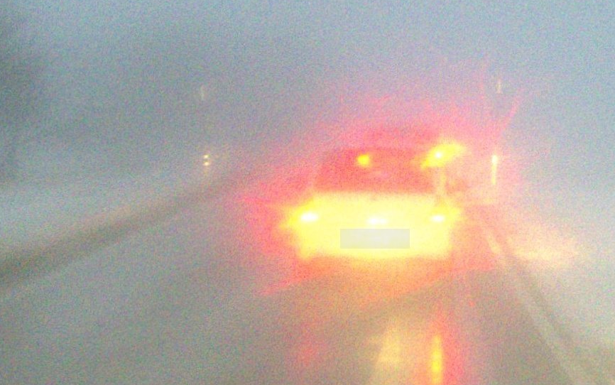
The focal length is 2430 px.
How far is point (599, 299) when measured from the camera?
22588 millimetres

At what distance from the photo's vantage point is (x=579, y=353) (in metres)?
16.9

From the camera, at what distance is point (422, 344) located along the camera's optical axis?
933 inches

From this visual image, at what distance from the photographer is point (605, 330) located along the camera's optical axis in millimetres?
18928

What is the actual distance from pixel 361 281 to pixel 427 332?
0.82 meters

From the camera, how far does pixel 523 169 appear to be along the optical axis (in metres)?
55.7

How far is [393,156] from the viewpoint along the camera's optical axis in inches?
949

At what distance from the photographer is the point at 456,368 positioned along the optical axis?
23.7m

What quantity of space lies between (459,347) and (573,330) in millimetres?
4768

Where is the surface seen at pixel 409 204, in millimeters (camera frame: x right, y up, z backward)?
(994, -114, -23732)

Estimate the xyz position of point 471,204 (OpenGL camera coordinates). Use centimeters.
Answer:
(161, -12, -2376)

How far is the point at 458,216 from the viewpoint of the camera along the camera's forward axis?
2378 centimetres

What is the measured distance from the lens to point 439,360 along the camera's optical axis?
2367cm

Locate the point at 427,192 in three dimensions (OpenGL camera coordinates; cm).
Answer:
(117, 0, -2372)
